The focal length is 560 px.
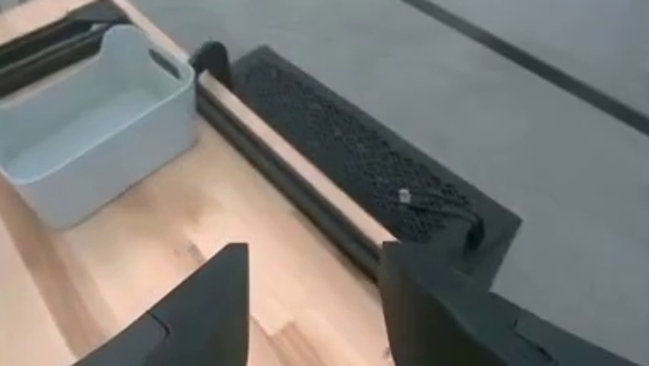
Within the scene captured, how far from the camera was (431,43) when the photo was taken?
6.965ft

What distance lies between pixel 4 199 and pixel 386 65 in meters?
1.682

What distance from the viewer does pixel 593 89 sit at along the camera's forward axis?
193.6cm

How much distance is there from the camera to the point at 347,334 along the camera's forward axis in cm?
44.3

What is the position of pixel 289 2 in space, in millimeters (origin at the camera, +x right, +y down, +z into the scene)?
(-151, -763, 2327)

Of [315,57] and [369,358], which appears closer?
[369,358]

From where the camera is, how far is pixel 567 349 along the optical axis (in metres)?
0.068

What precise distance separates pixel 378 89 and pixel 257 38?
0.547 meters

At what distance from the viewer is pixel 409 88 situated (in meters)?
1.958

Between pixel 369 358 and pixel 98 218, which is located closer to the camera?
pixel 369 358

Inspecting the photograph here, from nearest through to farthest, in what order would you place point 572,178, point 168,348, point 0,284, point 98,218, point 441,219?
point 168,348 < point 0,284 < point 98,218 < point 441,219 < point 572,178

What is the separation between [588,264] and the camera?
1.497 meters

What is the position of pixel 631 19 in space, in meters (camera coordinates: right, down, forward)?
(1.147, -0.617, 2.202)

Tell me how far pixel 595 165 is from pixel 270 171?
145.5 centimetres

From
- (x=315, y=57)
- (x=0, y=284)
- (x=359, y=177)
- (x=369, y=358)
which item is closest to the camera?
(x=369, y=358)

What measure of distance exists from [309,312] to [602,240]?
1.316 meters

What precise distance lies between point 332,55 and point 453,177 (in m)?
1.296

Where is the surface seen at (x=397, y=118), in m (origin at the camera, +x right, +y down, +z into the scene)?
(0.233, -0.212, 1.863)

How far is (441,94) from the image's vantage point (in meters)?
1.931

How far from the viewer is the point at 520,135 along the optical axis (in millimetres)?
1796

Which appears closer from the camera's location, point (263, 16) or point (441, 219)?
point (441, 219)

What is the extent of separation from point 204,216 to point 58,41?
33.4 cm

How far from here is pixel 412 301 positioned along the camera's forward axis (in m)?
0.091
